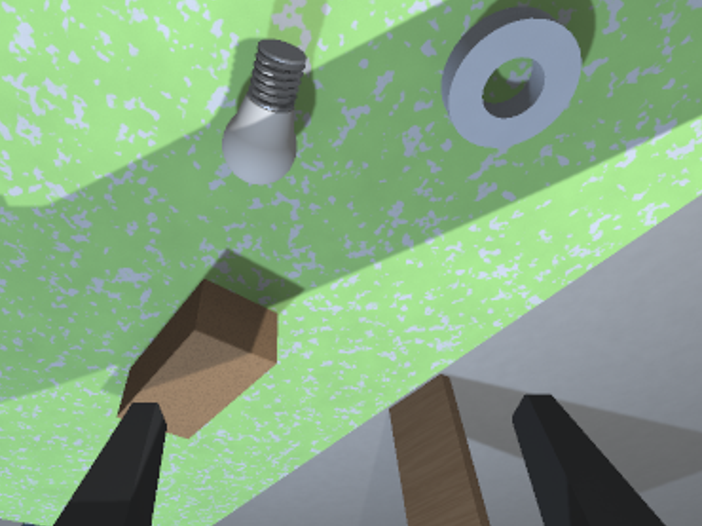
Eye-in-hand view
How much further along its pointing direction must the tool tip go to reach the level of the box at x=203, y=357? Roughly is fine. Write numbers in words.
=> sixteen centimetres
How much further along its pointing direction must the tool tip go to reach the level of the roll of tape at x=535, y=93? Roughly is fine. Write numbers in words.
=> twenty centimetres
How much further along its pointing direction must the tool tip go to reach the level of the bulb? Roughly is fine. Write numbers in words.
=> eighteen centimetres
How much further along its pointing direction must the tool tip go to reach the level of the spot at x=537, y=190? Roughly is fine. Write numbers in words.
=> twenty-two centimetres
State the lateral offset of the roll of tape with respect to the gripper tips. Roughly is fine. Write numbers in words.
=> right by twelve centimetres
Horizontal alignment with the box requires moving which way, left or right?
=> left
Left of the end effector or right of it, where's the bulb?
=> left
